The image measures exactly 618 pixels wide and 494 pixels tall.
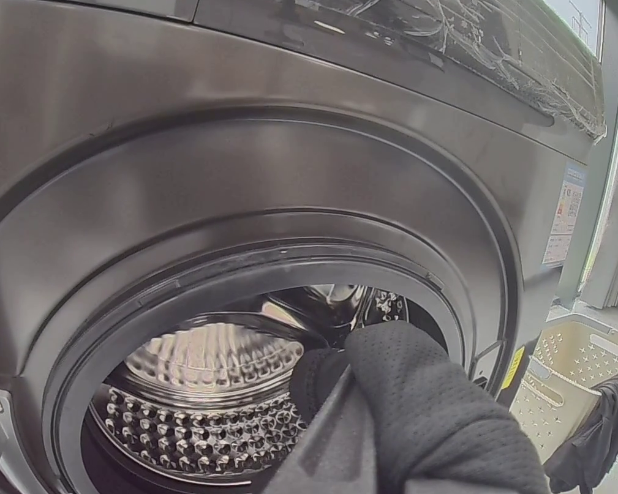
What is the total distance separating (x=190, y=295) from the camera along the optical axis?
0.477ft

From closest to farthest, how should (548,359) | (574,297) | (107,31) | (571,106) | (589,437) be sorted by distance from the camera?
(107,31) → (571,106) → (589,437) → (548,359) → (574,297)

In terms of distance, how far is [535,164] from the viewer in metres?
0.21

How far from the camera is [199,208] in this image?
149mm

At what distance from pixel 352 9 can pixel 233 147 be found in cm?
8.6

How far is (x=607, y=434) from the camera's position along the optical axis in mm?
383

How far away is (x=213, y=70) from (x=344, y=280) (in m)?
0.12

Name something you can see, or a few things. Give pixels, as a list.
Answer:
- drum [199, 408]
- cloth [438, 408]

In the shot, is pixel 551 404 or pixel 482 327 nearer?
pixel 482 327

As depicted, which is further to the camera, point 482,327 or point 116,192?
point 482,327

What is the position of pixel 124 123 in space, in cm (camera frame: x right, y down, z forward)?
(-7.8, -4.7, 12.0)

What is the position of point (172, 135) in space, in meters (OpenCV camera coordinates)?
(-0.060, -0.045, 0.129)

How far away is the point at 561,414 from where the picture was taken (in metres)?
0.46

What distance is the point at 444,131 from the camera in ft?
0.56

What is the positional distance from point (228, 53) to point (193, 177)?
5.6 cm

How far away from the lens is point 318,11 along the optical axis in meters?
0.12

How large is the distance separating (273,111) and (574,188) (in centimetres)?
32.0

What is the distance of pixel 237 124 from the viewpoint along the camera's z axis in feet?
0.45
